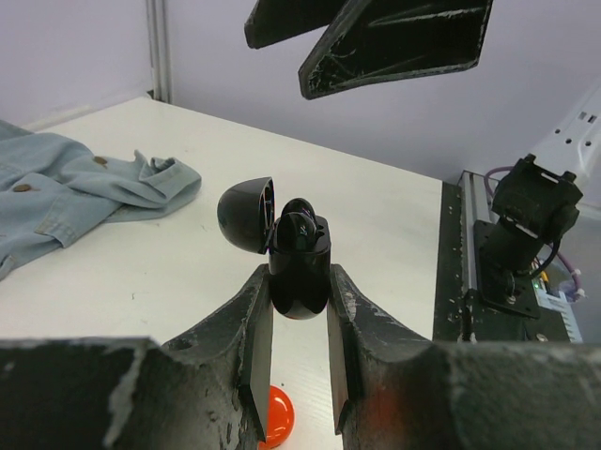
please estimate depth for the spot at (329, 157)
In meters, please. -> It's roughly 0.726m from the lens.
Estimate how far the spot at (556, 265) lies from the spot at (215, 262) in the physical scene. In meters, please. -> Straight line: 0.486m.
Is it the case that the spot at (215, 262) is closer to the camera than the spot at (367, 53)? Yes or no? -> No.
Please tell me the depth of the spot at (431, 260) as seen from the camera. In meters, please. -> I'd estimate 0.507m.
